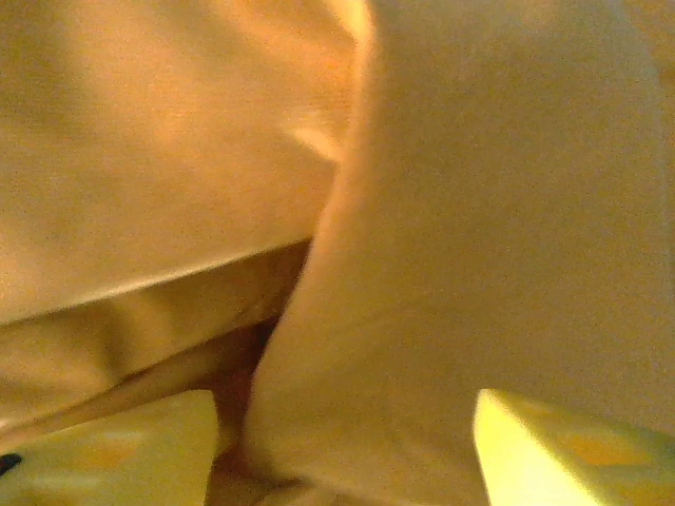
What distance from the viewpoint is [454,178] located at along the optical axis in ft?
0.459

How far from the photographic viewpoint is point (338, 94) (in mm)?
136

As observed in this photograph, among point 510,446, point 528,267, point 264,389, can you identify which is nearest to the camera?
point 510,446

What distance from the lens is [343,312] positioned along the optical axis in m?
0.124

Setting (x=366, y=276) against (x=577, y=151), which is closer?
(x=366, y=276)

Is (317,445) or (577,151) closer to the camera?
(317,445)

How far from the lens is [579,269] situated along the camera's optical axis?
0.151 metres

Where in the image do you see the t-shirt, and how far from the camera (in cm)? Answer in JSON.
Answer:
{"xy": [422, 316], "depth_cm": 13.5}

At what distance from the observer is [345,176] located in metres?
0.127

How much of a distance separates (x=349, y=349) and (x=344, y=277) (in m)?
0.022

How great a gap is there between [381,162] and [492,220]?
46 mm

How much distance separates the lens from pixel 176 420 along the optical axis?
76mm

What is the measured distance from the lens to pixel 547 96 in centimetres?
15.3

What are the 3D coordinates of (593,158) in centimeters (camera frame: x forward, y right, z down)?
(15.6, 9.7, -3.8)

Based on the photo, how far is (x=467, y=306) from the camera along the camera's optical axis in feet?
0.461

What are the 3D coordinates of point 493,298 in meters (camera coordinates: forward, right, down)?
(0.143, 0.053, 0.014)

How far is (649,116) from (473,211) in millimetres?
88

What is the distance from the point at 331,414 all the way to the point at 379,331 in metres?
0.029
